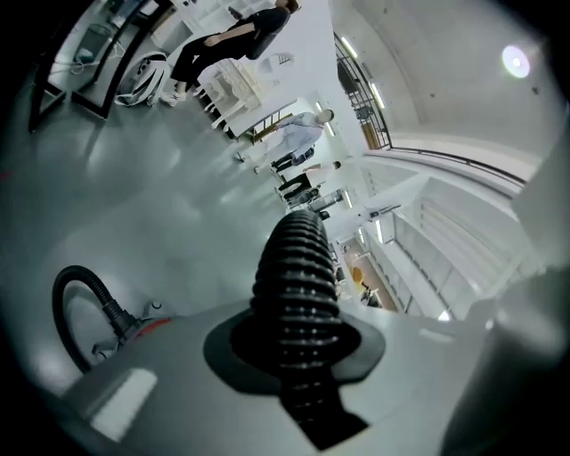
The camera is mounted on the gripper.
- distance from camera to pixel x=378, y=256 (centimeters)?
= 142.0
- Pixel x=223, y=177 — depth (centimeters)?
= 135.1
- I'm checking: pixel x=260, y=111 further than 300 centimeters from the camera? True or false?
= False.
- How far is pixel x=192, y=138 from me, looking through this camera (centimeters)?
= 105.5
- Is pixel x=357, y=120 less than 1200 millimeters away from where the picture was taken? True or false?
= False.
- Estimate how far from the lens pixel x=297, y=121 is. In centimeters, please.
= 183.4
